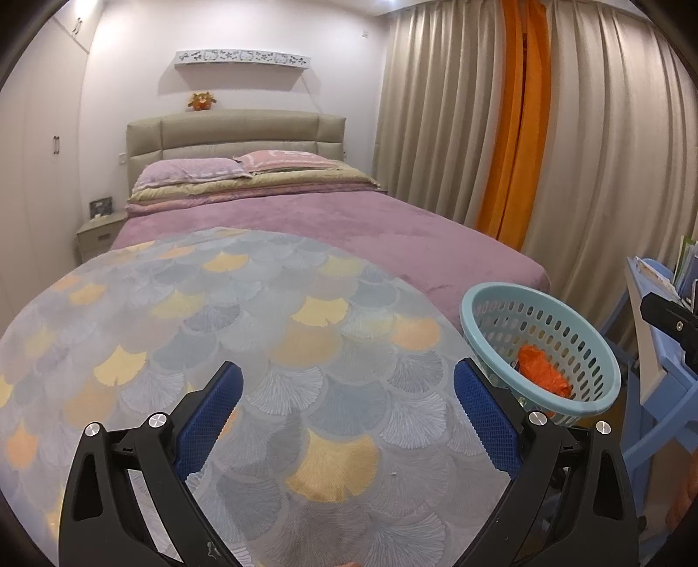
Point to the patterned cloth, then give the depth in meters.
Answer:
(209,314), 0.226 meters

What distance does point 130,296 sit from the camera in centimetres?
22.4

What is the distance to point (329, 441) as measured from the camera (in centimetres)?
14.4

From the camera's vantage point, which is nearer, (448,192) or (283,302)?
(283,302)

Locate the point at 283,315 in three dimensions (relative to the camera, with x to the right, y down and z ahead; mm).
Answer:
(-60, 24, 239)

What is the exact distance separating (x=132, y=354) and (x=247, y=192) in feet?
4.800

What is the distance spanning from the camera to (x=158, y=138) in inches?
52.50

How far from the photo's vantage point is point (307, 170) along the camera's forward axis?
1.645 metres

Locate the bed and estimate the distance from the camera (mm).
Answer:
[392,226], 1155 mm

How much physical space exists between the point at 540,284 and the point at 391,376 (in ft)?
3.778

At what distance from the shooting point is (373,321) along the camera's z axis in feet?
0.810

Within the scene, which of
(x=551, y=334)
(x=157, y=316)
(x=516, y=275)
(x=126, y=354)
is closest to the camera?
(x=126, y=354)

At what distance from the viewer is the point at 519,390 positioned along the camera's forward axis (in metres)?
0.199

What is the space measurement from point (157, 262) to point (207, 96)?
2.053m

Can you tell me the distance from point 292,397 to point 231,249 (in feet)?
0.786

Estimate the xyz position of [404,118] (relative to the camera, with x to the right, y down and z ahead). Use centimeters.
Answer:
(50.8, -158.8, 210.3)

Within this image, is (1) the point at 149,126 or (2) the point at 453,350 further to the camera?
(1) the point at 149,126

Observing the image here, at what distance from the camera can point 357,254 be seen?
83.4 centimetres

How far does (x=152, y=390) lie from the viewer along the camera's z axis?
0.483 feet
